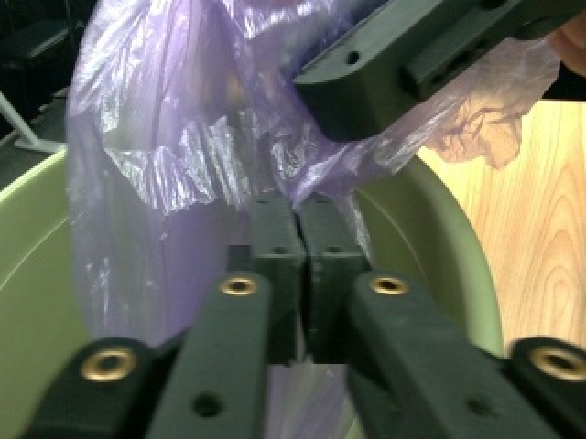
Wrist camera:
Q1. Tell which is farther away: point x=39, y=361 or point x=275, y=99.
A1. Point x=39, y=361, it's more distant.

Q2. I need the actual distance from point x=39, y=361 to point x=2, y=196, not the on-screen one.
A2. Just about 3.3 inches.

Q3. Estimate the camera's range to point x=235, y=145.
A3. It's 4.2 inches away.

